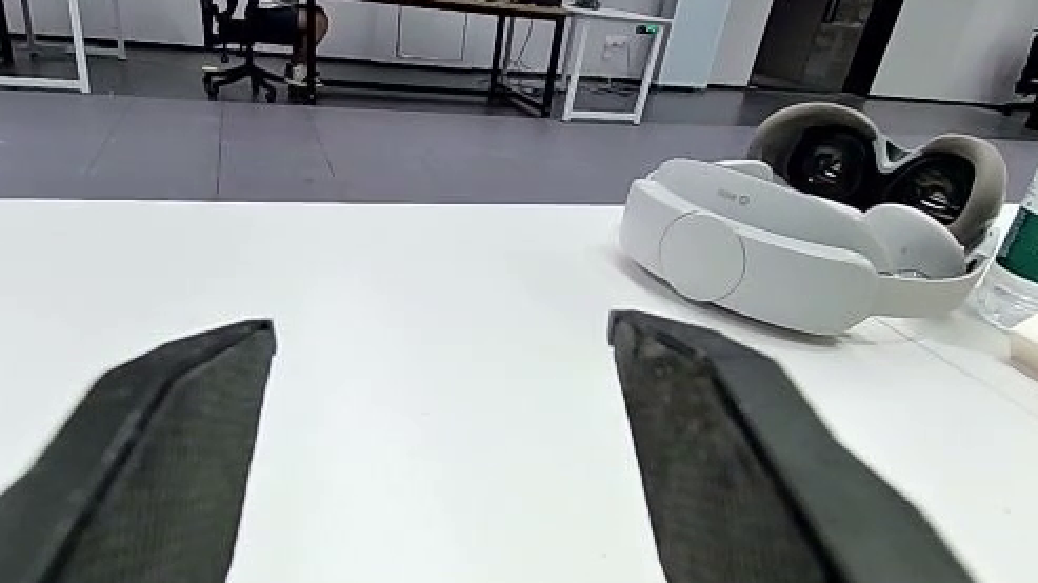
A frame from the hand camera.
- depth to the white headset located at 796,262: 325 mm
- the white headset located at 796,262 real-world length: 189 mm
